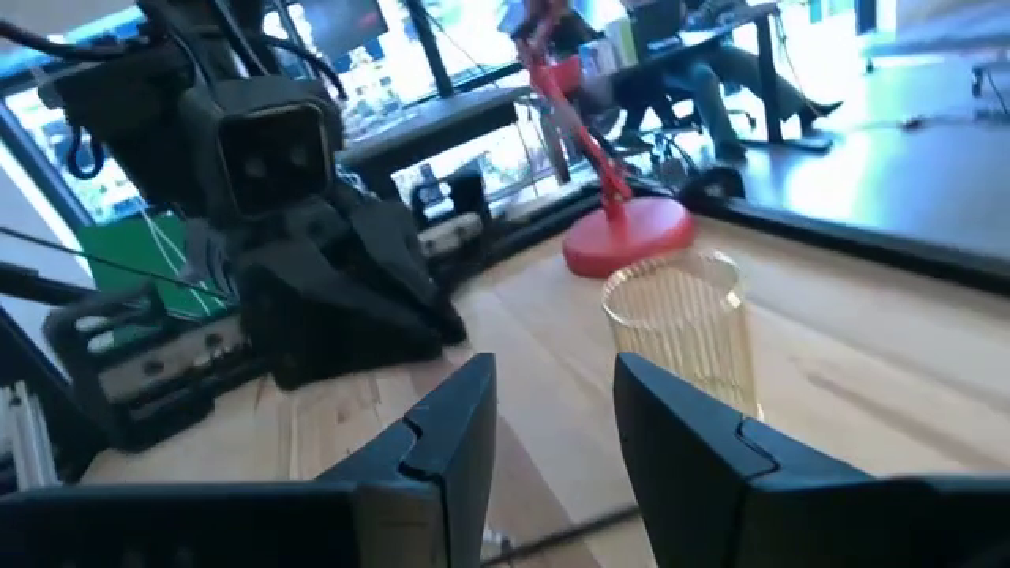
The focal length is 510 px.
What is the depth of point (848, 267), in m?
0.422
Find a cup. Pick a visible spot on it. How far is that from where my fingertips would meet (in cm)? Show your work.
Where the fingertips would meet: at (566, 372), depth ≈ 10.9 cm
Cup: at (685, 336), depth ≈ 26.9 cm
Forward = object depth - fingertip depth = 26.9 - 10.9 = 16.0 cm
Right of the fingertips ≈ 7.8 cm
Down from the fingertips ≈ 0.8 cm
Straight-line distance = √(forward² + right² + down²) = √(16.0² + 7.8² + 0.8²) = 17.8 cm
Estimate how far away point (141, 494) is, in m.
0.034
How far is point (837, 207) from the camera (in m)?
2.381
